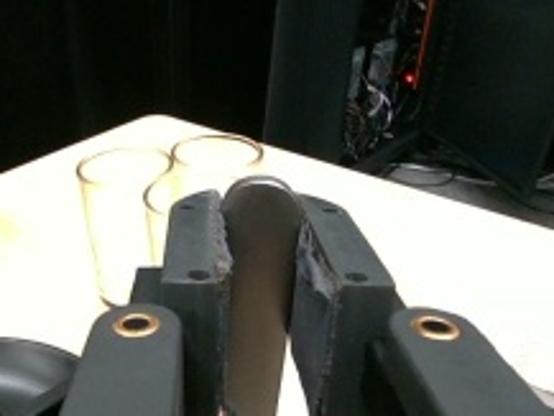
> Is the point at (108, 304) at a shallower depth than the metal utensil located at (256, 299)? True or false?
False.
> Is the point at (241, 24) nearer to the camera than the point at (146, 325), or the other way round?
The point at (146, 325).
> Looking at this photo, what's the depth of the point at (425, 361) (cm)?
Approximately 6.7 centimeters.
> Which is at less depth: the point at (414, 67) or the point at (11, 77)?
The point at (11, 77).
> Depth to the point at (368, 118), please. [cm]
Approximately 188.1 centimeters.
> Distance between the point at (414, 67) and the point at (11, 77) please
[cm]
Approximately 135.8 centimeters.
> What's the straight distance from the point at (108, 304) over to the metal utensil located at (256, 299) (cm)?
Approximately 30.7 centimeters.
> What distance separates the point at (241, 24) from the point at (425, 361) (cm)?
Approximately 149.6 centimeters.
